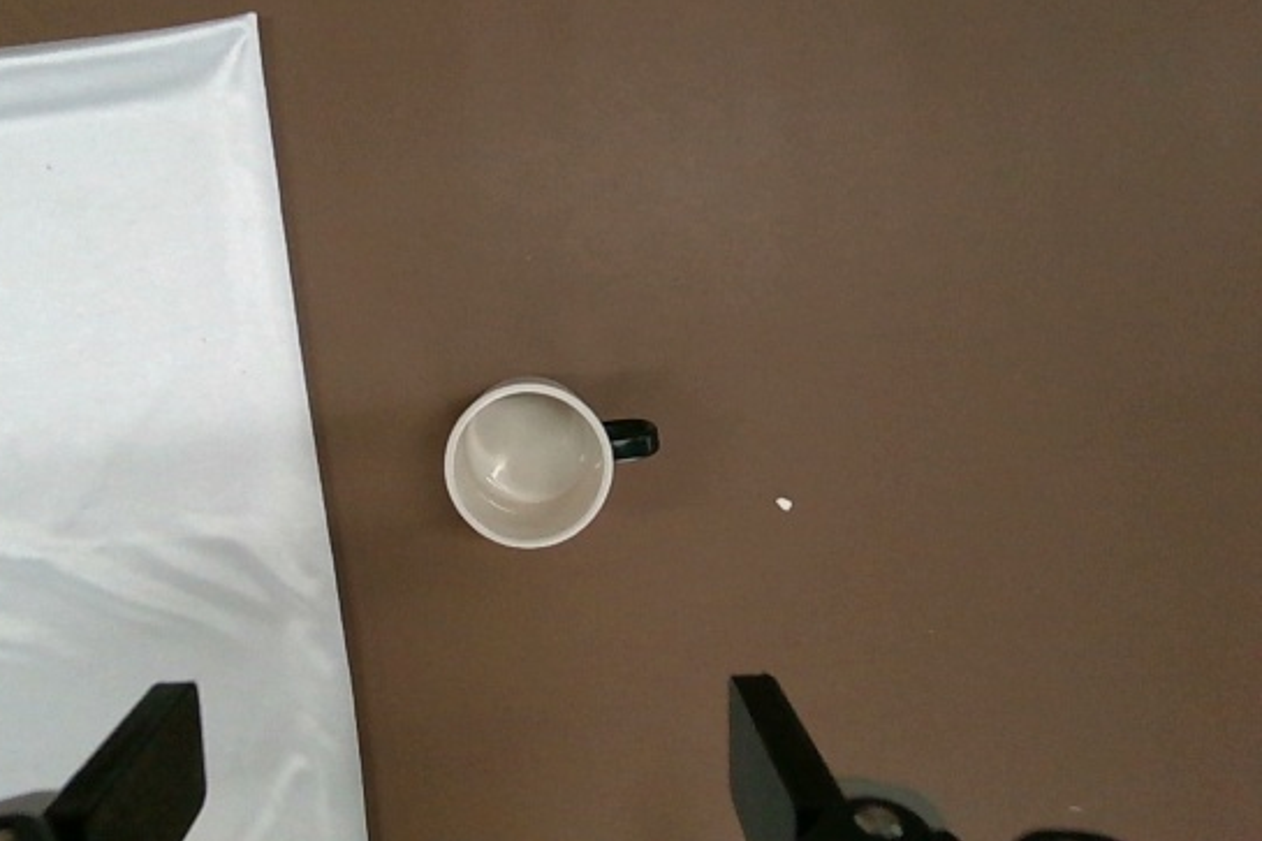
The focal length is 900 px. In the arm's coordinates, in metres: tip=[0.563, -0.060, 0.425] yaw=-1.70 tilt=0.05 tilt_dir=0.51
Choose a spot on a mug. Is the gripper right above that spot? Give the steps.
Mug: pixel (526, 466)
Going straight down, the gripper lands at: (523, 407)
Offset right in the image ≈ 0.001 m
Offset up in the image ≈ -0.039 m
Image right, in the arm's axes = (cos(yaw), sin(yaw)) = (cos(-1.70), sin(-1.70)) = (-0.129, -0.992)
Image up, in the arm's axes = (-sin(yaw), cos(yaw)) = (0.992, -0.129)
Move = offset right * image right + offset up * image up = 0.001 * (-0.129, -0.992) + (-0.039) * (0.992, -0.129) = (-0.039, 0.004) m
Goal = tip + move = (0.563, -0.060) + (-0.039, 0.004) = (0.524, -0.056) m
Distance to move = sqrt((-0.039)^2 + 0.004^2) = 0.039 m
Lined up (within 0.02 m)? 0.039 >= 0.02, so no
